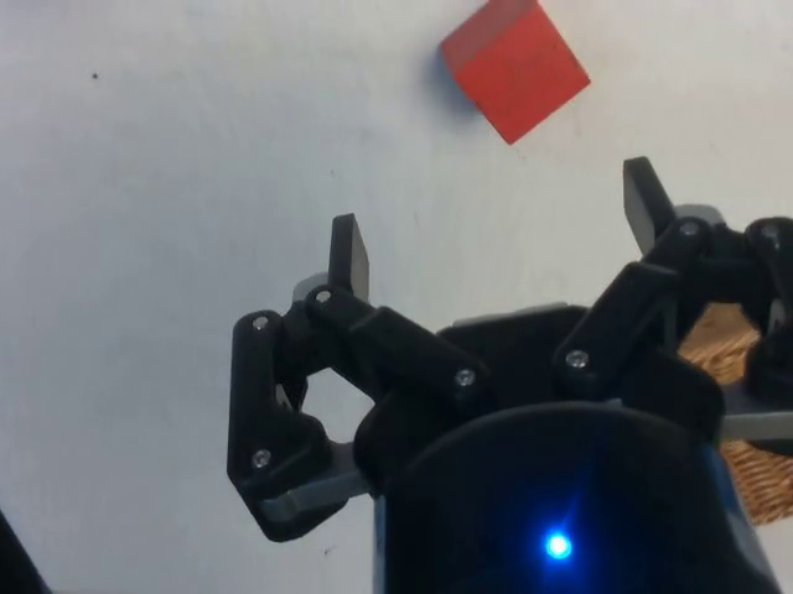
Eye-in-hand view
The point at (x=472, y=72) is five centimetres above the table.
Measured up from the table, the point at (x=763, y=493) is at four centimetres.
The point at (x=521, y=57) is five centimetres above the table.
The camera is forty centimetres above the table.
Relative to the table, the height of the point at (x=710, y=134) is zero centimetres.
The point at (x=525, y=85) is five centimetres above the table.
